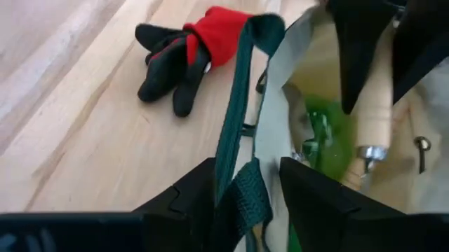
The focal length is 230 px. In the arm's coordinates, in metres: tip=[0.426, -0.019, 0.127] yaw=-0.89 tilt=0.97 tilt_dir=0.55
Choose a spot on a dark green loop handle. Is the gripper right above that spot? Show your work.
Dark green loop handle: pixel (235, 133)
Where the gripper would land: (248, 166)
Offset right in the picture ~ -0.005 m
Offset up in the picture ~ 0.019 m
Picture right, in the arm's axes = (cos(yaw), sin(yaw)) = (cos(-0.89), sin(-0.89)) = (0.629, -0.777)
Picture up, in the arm's axes = (-sin(yaw), cos(yaw)) = (0.777, 0.629)
Move = offset right * picture right + offset up * picture up = -0.005 * (0.629, -0.777) + 0.019 * (0.777, 0.629) = (0.012, 0.016) m
New position = tip + move = (0.426, -0.019) + (0.012, 0.016) = (0.438, -0.003) m
Length of the move = sqrt(0.012**2 + 0.016**2) = 0.02000 m
Lined up (within 0.02 m)? 0.02000 >= 0.02, so no
